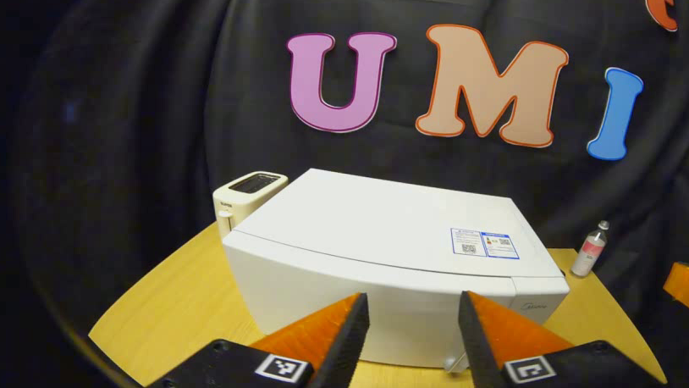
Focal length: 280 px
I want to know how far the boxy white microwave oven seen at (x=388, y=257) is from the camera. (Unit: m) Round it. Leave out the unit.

0.27

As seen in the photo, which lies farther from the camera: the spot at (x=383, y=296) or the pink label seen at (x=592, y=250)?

pink label seen at (x=592, y=250)

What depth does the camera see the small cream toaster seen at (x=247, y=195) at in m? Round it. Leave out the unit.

0.61

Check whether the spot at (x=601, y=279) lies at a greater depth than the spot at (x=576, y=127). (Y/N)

Y

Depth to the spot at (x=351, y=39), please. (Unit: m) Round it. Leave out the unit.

0.57

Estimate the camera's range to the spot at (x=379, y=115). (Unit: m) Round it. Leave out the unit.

0.64

